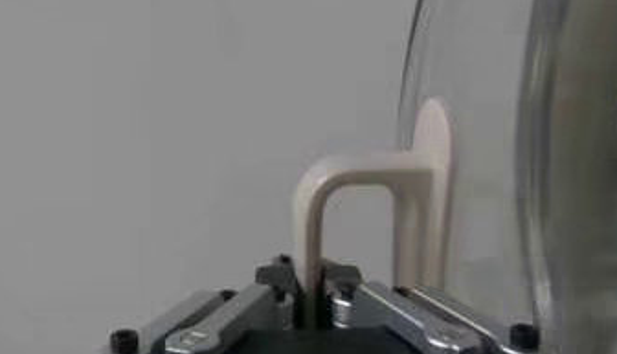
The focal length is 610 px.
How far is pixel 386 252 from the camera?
0.51 m

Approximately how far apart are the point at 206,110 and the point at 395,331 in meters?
0.35

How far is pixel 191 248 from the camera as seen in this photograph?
0.51 m

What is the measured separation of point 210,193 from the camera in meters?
0.51

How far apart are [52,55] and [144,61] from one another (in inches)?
3.18

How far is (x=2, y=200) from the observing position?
51.1 centimetres

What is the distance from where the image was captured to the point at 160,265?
51.4 centimetres

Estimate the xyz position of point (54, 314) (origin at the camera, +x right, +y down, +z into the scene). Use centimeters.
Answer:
(-22.1, 11.9, 52.0)

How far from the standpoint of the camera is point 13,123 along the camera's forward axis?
0.50 m

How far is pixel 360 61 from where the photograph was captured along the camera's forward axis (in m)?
0.49

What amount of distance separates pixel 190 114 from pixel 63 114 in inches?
4.35

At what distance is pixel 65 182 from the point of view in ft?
1.67

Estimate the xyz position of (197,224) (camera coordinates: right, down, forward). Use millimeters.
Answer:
(-95, 40, 510)

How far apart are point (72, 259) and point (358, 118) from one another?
273 millimetres

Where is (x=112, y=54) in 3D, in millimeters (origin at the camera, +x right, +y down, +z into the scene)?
(-166, -104, 496)

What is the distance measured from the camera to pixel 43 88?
0.50 metres

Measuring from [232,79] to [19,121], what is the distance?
18.9cm

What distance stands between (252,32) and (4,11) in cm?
21.6
